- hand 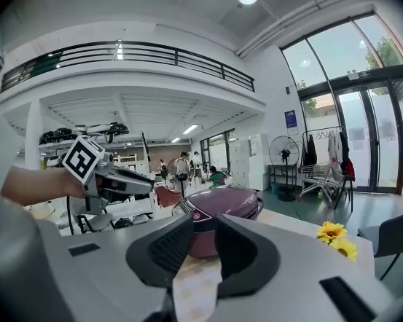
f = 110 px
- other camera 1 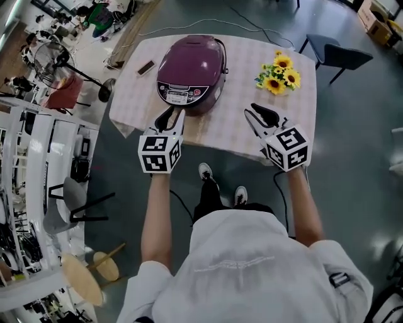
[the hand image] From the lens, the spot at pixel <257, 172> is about 9.9 ft away.
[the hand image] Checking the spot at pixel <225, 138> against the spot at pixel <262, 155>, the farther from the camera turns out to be the spot at pixel <225, 138>.
